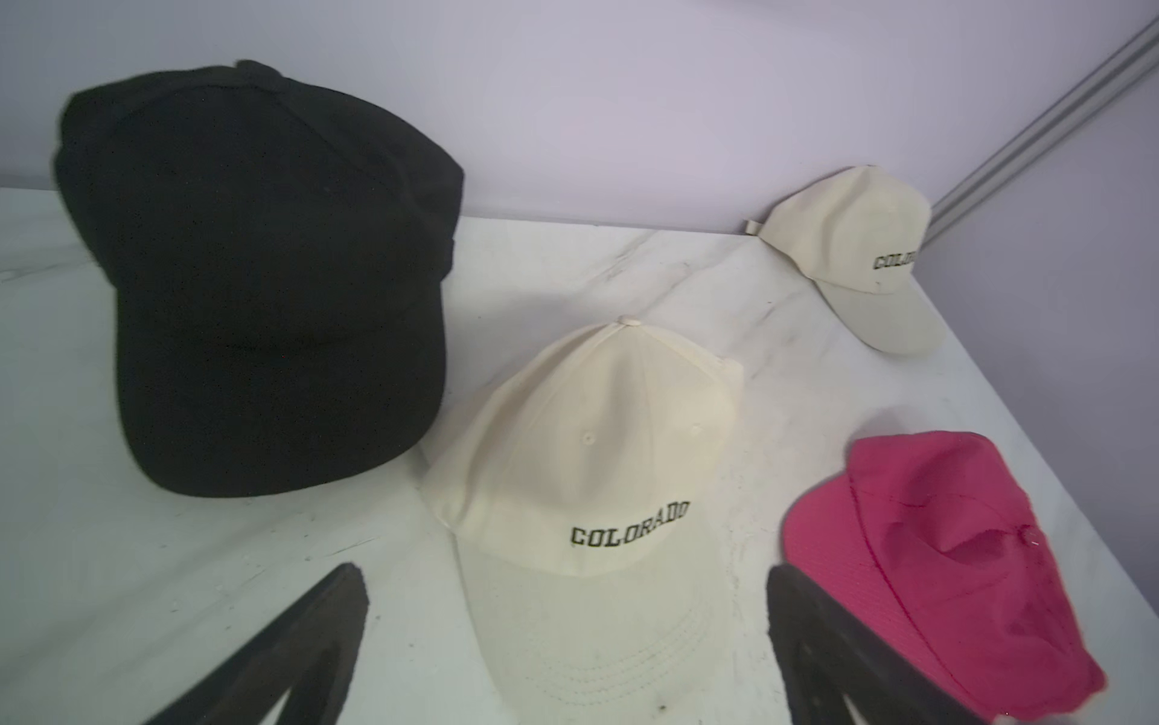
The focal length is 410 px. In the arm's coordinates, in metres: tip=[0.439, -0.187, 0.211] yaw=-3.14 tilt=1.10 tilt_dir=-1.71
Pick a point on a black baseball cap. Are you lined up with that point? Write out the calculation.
Black baseball cap: pixel (263, 205)
Going straight down, the gripper lands at: (484, 633)
Offset right in the picture ≈ -0.142 m
Offset up in the picture ≈ 0.160 m
Picture right, in the arm's axes = (cos(yaw), sin(yaw)) = (cos(-3.14), sin(-3.14)) = (-1.000, -0.002)
Picture up, in the arm's axes = (-sin(yaw), cos(yaw)) = (0.002, -1.000)
Move = offset right * picture right + offset up * picture up = -0.142 * (-1.000, -0.002) + 0.160 * (0.002, -1.000) = (0.142, -0.160) m
New position = tip + move = (0.439, -0.187) + (0.142, -0.160) = (0.581, -0.347) m
Length of the move = sqrt(0.142^2 + (-0.160)^2) = 0.214 m
Lined up (within 0.02 m)? 0.214 >= 0.02, so no
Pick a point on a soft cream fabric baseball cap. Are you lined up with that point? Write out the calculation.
Soft cream fabric baseball cap: pixel (573, 464)
Going straight down, the gripper lands at: (484, 633)
Offset right in the picture ≈ 0.032 m
Offset up in the picture ≈ 0.070 m
Picture right, in the arm's axes = (cos(yaw), sin(yaw)) = (cos(-3.14), sin(-3.14)) = (-1.000, -0.002)
Picture up, in the arm's axes = (-sin(yaw), cos(yaw)) = (0.002, -1.000)
Move = offset right * picture right + offset up * picture up = 0.032 * (-1.000, -0.002) + 0.070 * (0.002, -1.000) = (-0.032, -0.070) m
New position = tip + move = (0.439, -0.187) + (-0.032, -0.070) = (0.407, -0.257) m
Length of the move = sqrt((-0.032)^2 + (-0.070)^2) = 0.077 m
Lined up (within 0.02 m)? 0.077 >= 0.02, so no
